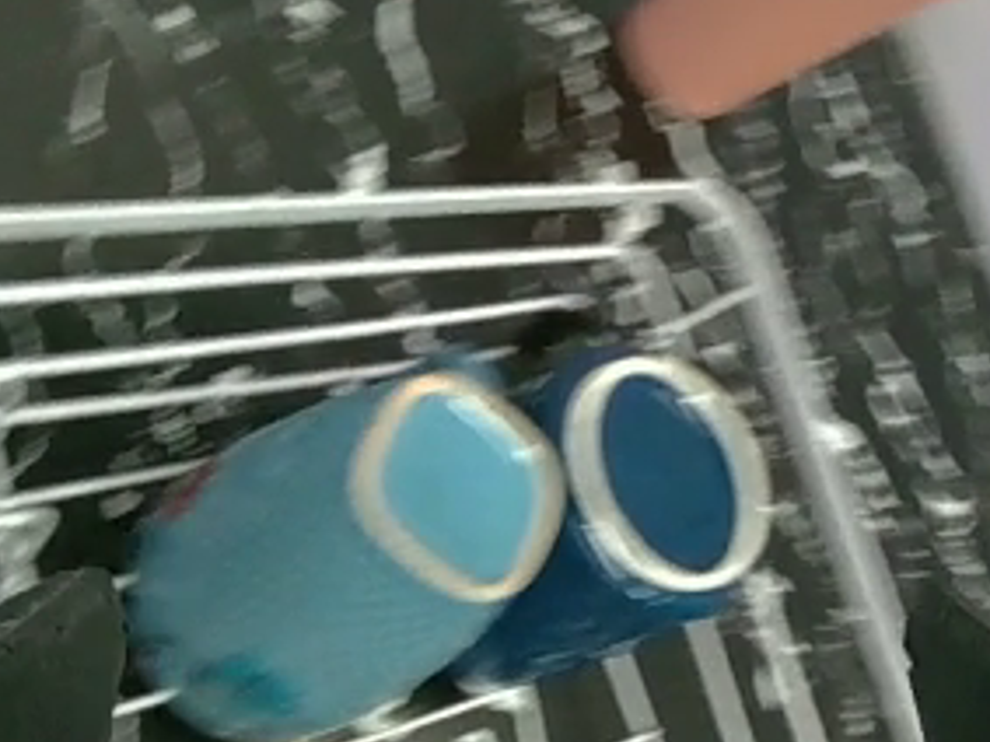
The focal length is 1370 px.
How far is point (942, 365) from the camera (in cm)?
67.0
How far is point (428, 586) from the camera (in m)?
0.303
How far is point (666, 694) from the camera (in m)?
0.497
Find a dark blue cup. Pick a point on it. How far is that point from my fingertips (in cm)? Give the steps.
Where the fingertips would meet: pixel (519, 613), depth ~ 14.9 cm
Dark blue cup: pixel (666, 484), depth ~ 38.7 cm
Ahead = object depth - fingertip depth = 38.7 - 14.9 = 23.8 cm
Right of the fingertips ~ 3.8 cm
Down from the fingertips ~ -0.6 cm
Straight-line distance = sqrt(ahead**2 + right**2 + down**2) = sqrt(23.8**2 + 3.8**2 + (-0.6)**2) = 24.1 cm
